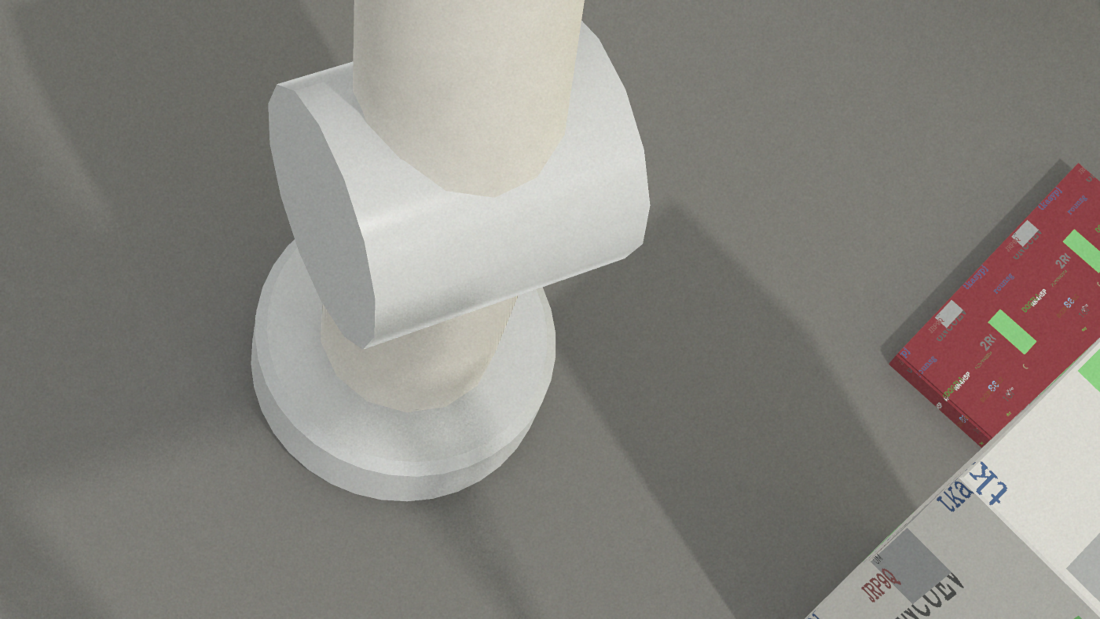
Seen from the camera, the spot at pixel column 601, row 185 lies at a depth of 613 mm.
The spot at pixel column 319, row 337 sits 737 mm from the camera.
The distance of the spot at pixel column 359, row 389 from the spot at pixel column 340, row 437 is about 18 mm.
In camera coordinates, the spot at pixel column 444, row 117 has a depth of 568 mm.
The spot at pixel column 794, row 129 is farther from the camera than the spot at pixel column 522, row 166 by 260 mm.
The photo places the spot at pixel column 340, row 437 at a depth of 723 mm.
